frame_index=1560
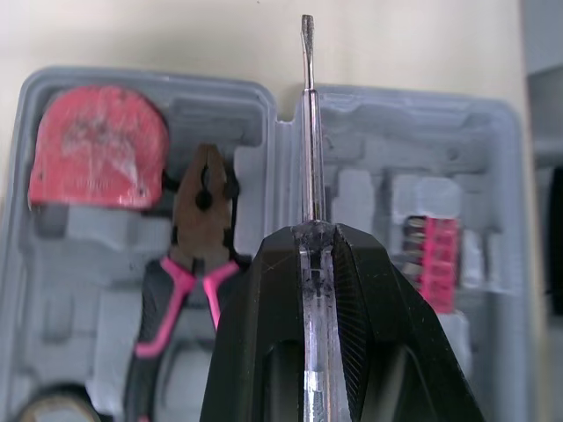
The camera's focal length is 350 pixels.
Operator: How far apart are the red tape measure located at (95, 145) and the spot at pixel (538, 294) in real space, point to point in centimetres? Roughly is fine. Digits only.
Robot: 25
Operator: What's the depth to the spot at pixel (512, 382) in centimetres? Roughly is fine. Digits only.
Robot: 17
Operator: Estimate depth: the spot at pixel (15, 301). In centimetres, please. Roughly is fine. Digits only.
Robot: 15
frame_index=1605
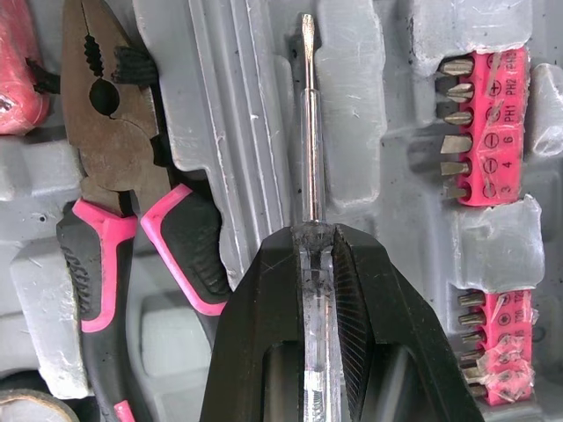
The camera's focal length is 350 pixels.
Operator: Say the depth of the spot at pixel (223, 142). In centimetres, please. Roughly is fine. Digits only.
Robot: 10
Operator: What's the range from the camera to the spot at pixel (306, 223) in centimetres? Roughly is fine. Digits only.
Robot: 10
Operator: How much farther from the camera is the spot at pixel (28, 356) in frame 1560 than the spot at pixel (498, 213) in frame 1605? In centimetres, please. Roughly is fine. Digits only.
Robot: 4
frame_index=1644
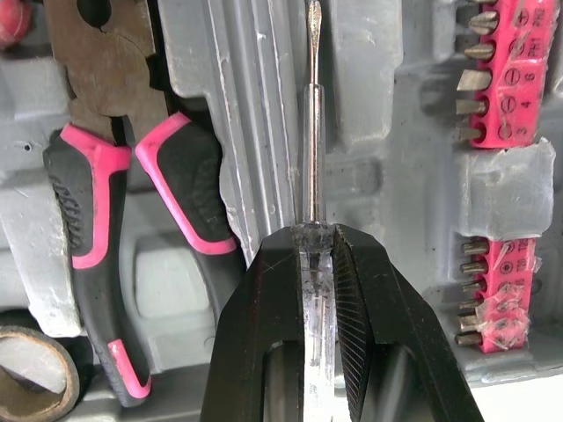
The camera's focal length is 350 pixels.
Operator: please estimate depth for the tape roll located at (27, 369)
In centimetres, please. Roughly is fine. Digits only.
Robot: 13
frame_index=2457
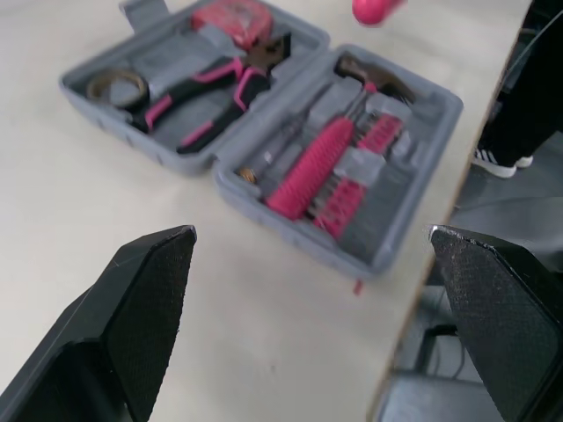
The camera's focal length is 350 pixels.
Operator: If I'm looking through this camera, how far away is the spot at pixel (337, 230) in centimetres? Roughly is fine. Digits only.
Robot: 20
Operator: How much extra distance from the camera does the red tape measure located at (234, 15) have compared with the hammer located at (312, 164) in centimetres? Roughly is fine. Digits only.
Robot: 7
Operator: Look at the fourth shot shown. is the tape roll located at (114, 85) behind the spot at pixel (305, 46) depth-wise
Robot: No.
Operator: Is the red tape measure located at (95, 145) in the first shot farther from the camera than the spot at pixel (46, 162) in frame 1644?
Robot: Yes.
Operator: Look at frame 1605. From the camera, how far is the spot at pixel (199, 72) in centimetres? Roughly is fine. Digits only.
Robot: 10
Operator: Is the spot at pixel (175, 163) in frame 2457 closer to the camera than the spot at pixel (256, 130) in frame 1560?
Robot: No.
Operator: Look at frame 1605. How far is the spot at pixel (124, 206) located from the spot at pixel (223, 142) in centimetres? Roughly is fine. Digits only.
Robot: 4
